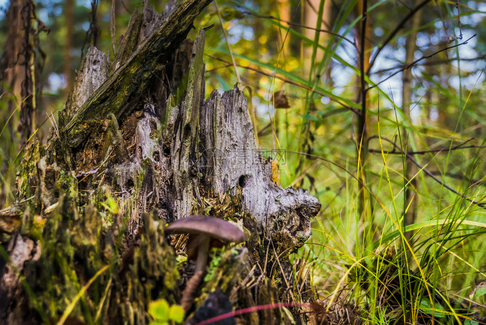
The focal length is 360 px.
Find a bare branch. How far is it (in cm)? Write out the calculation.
Pixel: (421, 59)
Edges: (366, 89), (476, 34)
Apparent size = √((476 - 366)² + (89 - 34)²) = 123 px
Real size ≈ 16.8 cm
Distance from the camera = focal length × real size / apparent size = 360 × 16.8 / 123 = 49.2 cm
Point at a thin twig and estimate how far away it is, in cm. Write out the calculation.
Pixel: (300, 25)
Edges: (244, 11), (355, 43)
Apparent size = √((355 - 244)² + (43 - 11)²) = 116 px
Real size ≈ 18.4 cm
Distance from the camera = focal length × real size / apparent size = 360 × 18.4 / 116 = 57.1 cm
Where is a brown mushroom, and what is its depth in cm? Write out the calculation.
Pixel: (203, 239)
Edges: (182, 307), (213, 217)
Apparent size = √((213 - 182)² + (307 - 217)²) = 95 px
Real size ≈ 9.3 cm
Distance from the camera = focal length × real size / apparent size = 360 × 9.3 / 95 = 35.2 cm
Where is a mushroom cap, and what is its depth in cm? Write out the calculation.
Pixel: (207, 228)
Edges: (171, 223), (244, 234)
Apparent size = √((244 - 171)² + (234 - 223)²) = 74 px
Real size ≈ 7.1 cm
Distance from the camera = focal length × real size / apparent size = 360 × 7.1 / 74 = 34.5 cm
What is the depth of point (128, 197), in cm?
47.0
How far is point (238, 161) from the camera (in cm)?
51.0
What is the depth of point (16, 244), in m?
0.358
